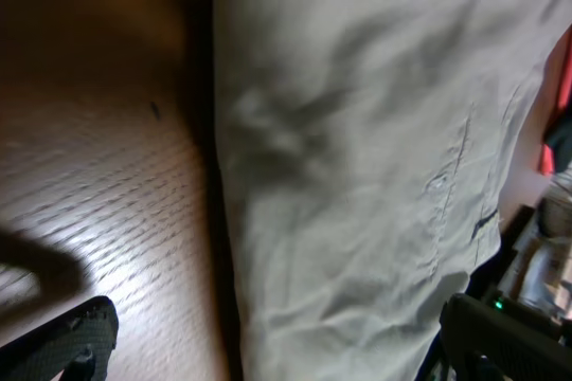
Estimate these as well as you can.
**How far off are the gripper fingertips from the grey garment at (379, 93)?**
9.5 centimeters in a straight line.

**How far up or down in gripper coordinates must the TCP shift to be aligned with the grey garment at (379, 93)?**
It's 4.7 centimeters up in the gripper's frame.

